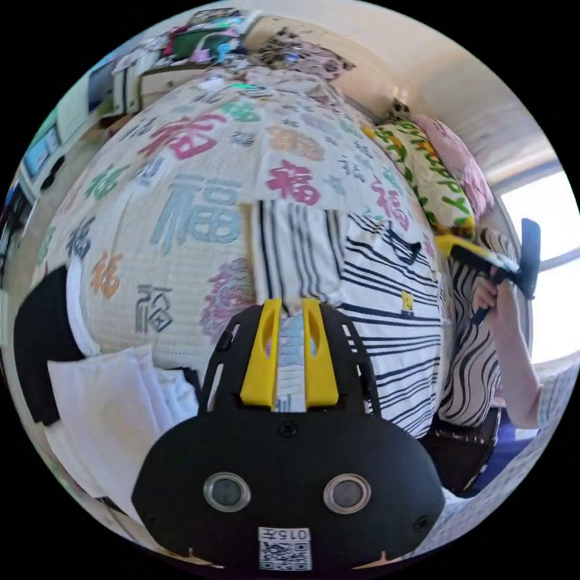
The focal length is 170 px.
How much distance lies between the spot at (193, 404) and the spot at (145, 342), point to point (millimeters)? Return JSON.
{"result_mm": 105}

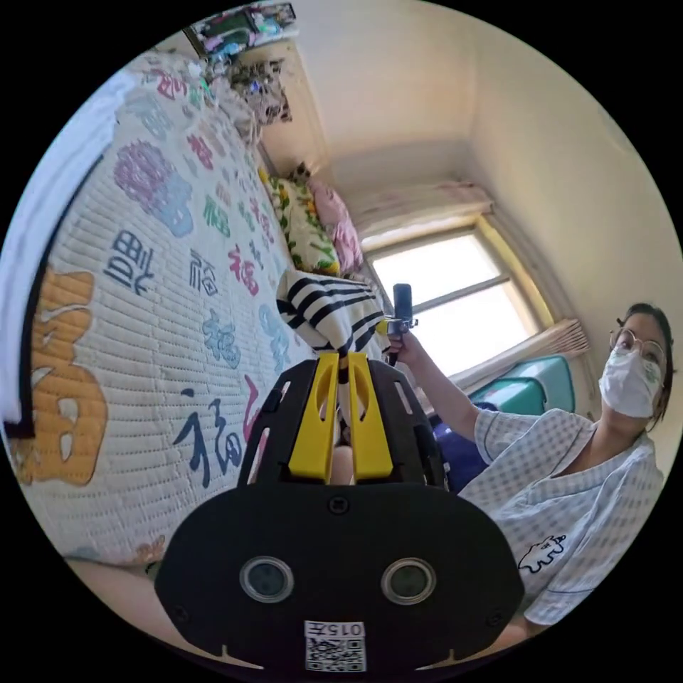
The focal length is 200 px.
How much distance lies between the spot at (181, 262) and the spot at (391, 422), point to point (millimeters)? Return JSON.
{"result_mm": 308}

